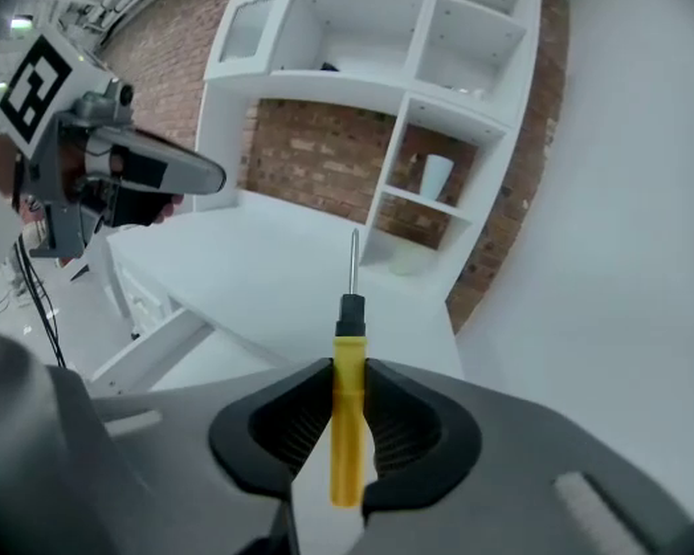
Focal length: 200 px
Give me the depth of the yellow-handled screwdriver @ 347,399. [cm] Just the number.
10.6
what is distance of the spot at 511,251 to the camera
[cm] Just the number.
71.9
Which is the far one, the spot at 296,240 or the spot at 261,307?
spot at 296,240
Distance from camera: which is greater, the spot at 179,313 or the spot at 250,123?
spot at 250,123
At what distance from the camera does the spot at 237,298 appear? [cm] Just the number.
38.7
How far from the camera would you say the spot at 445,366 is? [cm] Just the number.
36.6
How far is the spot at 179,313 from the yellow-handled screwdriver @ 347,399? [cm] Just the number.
45.5
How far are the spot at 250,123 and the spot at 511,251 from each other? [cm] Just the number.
136.2
